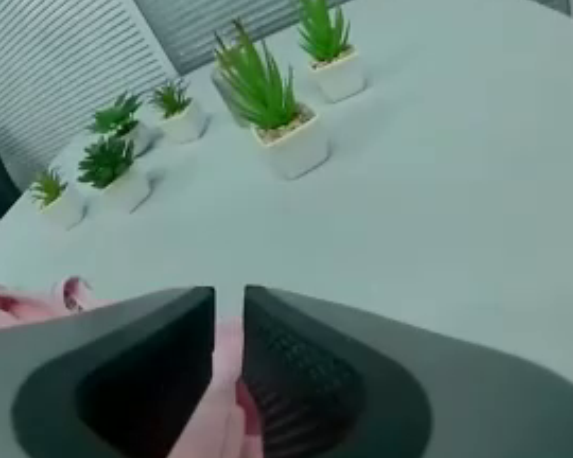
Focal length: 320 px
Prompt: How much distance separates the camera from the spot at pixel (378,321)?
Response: 9.4 cm

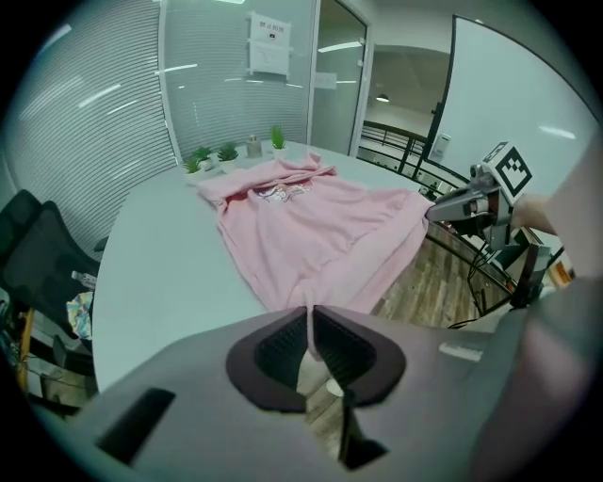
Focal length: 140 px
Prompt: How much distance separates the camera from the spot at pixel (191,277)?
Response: 17.2 cm

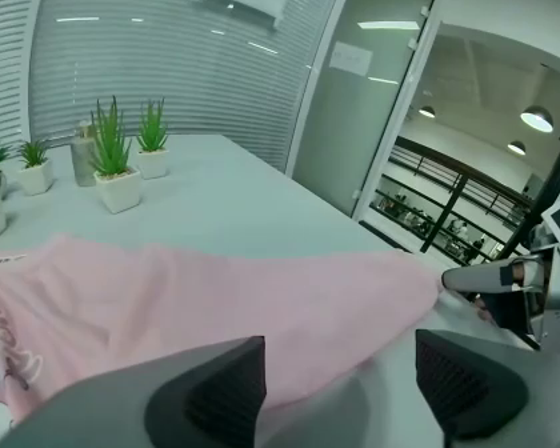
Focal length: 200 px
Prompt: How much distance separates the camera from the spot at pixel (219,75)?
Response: 69.7 cm

